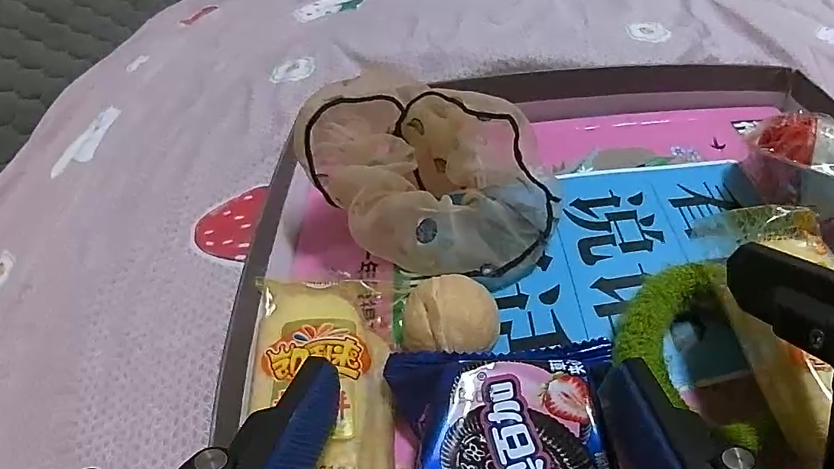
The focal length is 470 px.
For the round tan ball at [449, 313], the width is 1.2 inches.
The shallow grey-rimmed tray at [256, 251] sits 6.8 inches from the camera.
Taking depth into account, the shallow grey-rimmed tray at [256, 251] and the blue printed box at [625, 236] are 6.0 inches apart.
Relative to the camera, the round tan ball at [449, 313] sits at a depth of 5.8 inches.
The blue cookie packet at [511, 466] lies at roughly 4.4 inches from the camera.
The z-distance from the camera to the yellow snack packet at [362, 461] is 4.6 inches.
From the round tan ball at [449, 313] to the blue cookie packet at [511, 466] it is 2.1 inches.
